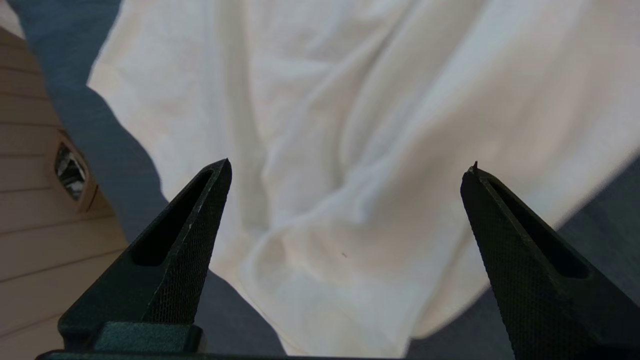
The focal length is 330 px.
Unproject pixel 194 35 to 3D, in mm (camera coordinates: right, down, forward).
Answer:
(-82, -97, 211)

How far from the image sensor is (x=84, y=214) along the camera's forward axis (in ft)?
2.930

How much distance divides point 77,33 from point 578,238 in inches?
14.78

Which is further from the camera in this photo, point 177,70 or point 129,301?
point 177,70

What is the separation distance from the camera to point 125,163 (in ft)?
0.854

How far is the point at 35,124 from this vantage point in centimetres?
91.9

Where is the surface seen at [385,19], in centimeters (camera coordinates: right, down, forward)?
(3.0, -7.7, 15.1)

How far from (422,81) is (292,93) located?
0.068m

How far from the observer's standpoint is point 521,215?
3.58 inches

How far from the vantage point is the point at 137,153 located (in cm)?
25.1

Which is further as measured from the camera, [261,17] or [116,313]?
[261,17]

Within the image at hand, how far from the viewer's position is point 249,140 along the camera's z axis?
0.190m

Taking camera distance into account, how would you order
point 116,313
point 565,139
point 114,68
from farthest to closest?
1. point 114,68
2. point 565,139
3. point 116,313

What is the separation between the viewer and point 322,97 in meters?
0.168

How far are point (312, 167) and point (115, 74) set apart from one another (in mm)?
184

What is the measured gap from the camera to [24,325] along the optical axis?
0.696m

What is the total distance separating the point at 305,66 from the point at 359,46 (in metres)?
0.030

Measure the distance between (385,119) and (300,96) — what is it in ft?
0.157

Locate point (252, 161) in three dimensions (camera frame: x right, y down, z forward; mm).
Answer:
(-39, -13, 188)

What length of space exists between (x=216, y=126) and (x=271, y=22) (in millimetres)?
69

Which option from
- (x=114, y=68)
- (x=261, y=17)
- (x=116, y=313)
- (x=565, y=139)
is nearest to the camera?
(x=116, y=313)

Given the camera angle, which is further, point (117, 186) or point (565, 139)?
point (117, 186)

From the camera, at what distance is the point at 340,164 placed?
0.173 m
